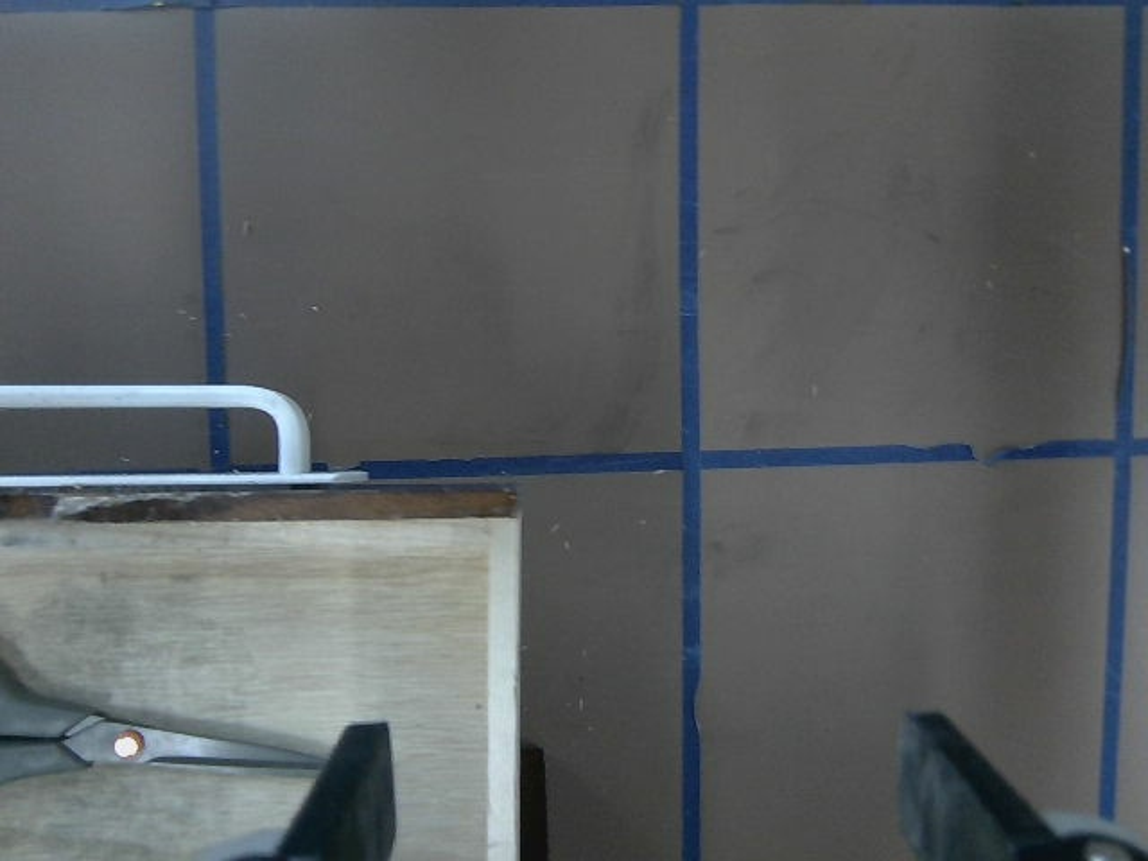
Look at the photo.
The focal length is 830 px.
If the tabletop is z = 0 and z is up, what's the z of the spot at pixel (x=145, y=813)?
12.4 centimetres.

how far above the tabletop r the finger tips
28.0 centimetres.

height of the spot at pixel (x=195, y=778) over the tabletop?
12.3 centimetres.

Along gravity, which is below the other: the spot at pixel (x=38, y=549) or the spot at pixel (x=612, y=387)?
The spot at pixel (x=612, y=387).

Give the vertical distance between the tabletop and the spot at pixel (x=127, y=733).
12.5 centimetres.

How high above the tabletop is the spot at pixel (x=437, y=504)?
18.0 centimetres.

